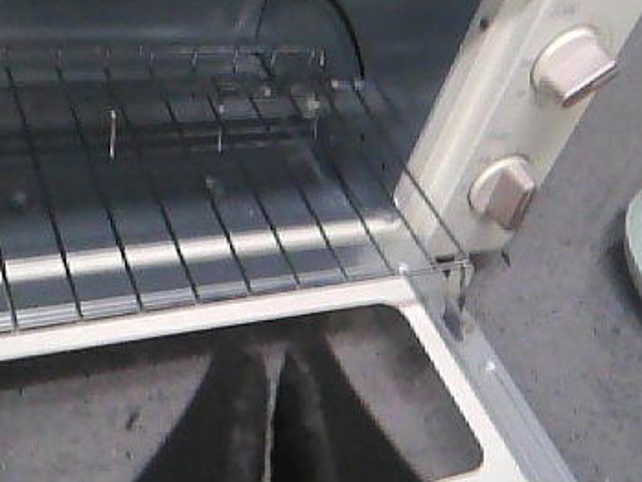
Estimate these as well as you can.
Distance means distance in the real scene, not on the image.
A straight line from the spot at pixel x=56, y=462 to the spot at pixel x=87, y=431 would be two centimetres long.
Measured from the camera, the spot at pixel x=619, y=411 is forty-eight centimetres away.
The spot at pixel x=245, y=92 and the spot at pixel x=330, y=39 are six centimetres apart.
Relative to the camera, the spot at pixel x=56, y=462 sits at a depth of thirty-seven centimetres.
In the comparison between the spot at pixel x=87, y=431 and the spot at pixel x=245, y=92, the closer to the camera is the spot at pixel x=87, y=431.
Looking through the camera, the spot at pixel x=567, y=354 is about fifty centimetres away.
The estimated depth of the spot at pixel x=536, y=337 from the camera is fifty centimetres.
